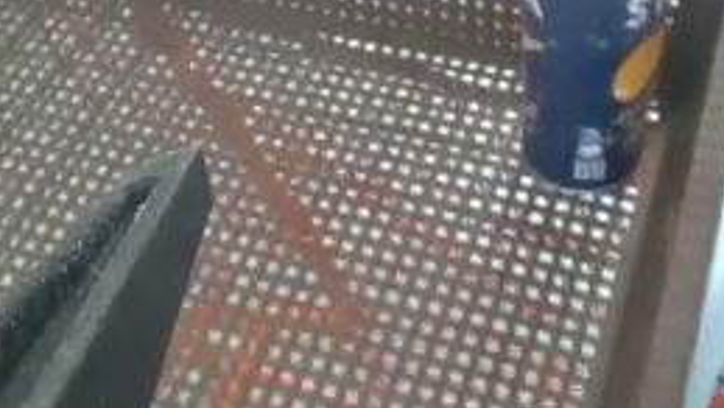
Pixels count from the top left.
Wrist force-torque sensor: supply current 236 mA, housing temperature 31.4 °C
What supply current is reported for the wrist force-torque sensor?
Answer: 236 mA
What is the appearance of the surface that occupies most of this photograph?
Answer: It is a brownish-grey surface perforated with many small, light-coloured holes.
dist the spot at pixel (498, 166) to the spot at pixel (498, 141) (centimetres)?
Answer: 1.9
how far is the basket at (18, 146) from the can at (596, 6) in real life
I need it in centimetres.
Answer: 34.3
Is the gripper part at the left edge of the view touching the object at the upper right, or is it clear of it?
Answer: Clear of it
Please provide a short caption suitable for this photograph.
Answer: A dark blue can with orange markings stands out at the upper right, with a dark gripper finger at the lower left.
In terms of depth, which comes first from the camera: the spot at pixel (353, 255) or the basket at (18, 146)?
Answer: spot at pixel (353, 255)
